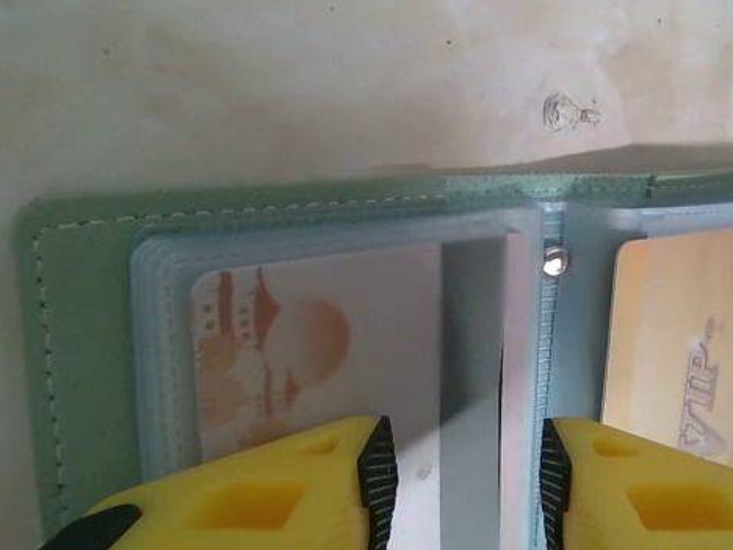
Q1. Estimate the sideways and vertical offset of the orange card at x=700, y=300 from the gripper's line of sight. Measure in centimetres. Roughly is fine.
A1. Right 5 centimetres; up 1 centimetre.

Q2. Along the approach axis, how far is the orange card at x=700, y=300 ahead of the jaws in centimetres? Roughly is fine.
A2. 3 centimetres.

